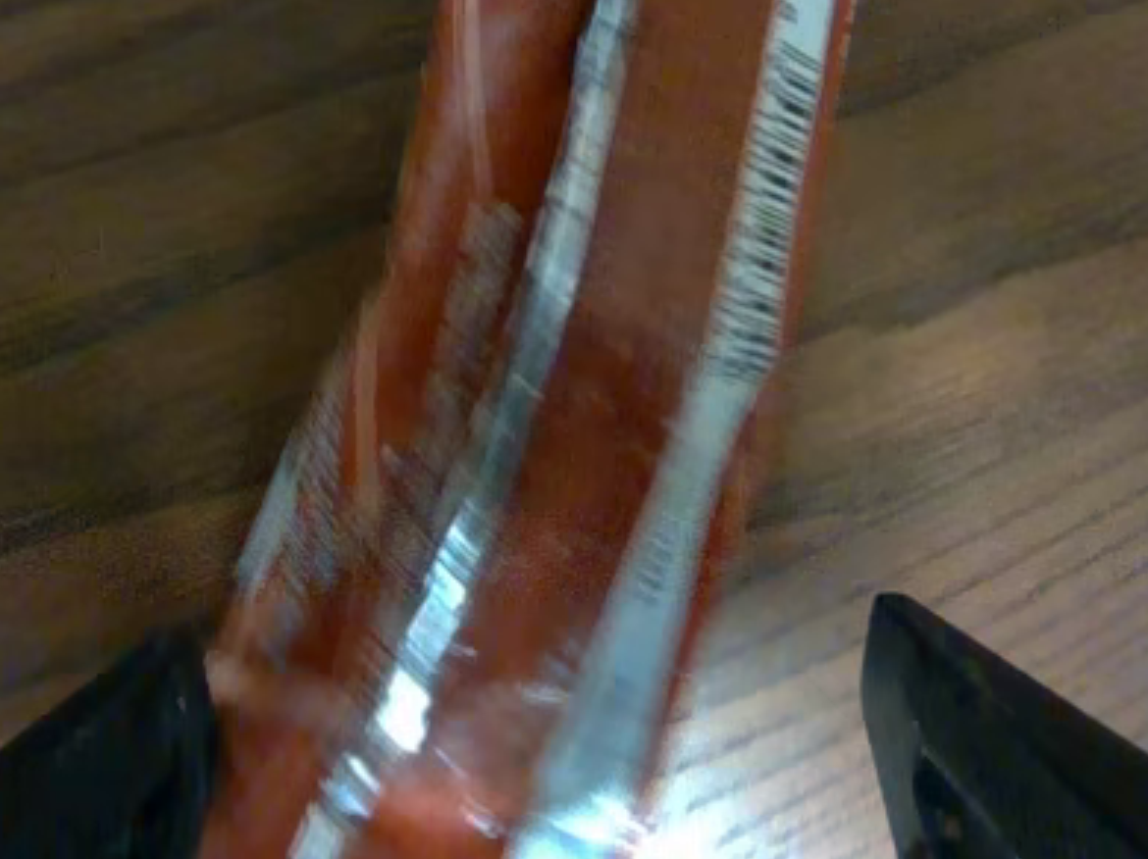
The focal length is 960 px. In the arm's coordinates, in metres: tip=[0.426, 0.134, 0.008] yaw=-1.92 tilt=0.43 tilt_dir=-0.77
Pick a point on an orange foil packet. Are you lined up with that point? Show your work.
Orange foil packet: pixel (498, 528)
Where the gripper would land: (510, 702)
Offset right in the picture ~ -0.002 m
Offset up in the picture ~ 0.018 m
Picture right, in the arm's axes = (cos(yaw), sin(yaw)) = (cos(-1.92), sin(-1.92)) = (-0.342, -0.940)
Picture up, in the arm's axes = (-sin(yaw), cos(yaw)) = (0.940, -0.342)
Move = offset right * picture right + offset up * picture up = -0.002 * (-0.342, -0.940) + 0.018 * (0.940, -0.342) = (0.018, -0.004) m
Goal = tip + move = (0.426, 0.134) + (0.018, -0.004) = (0.444, 0.130) m
Length of the move = sqrt(0.018**2 + (-0.004)**2) = 0.018 m
Lined up (within 0.02 m)? 0.018 < 0.02, so yes
